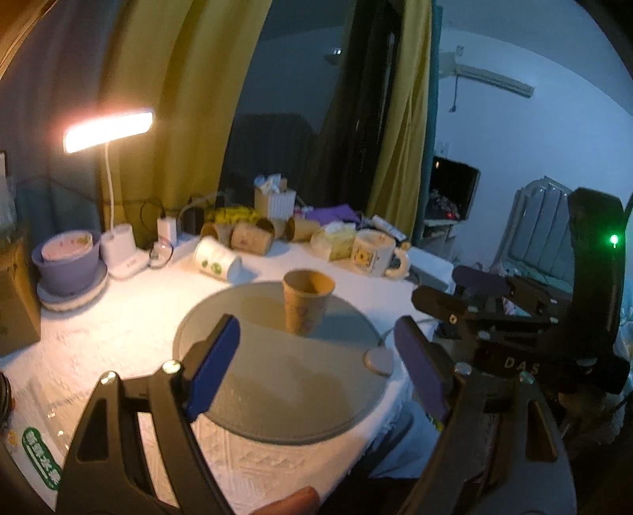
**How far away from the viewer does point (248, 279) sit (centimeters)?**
46.8 centimeters

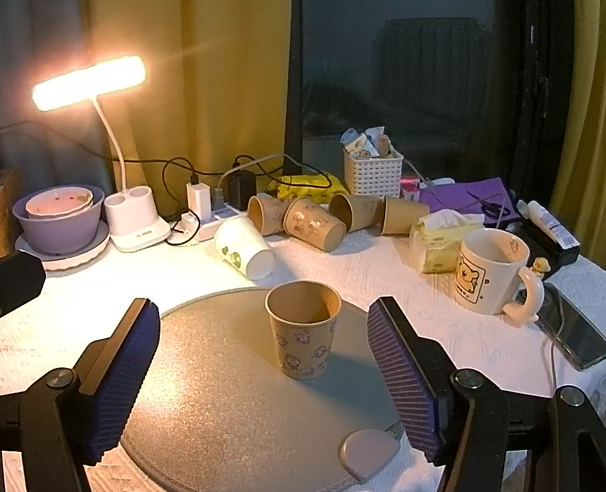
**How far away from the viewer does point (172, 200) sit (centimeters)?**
66.7 centimeters

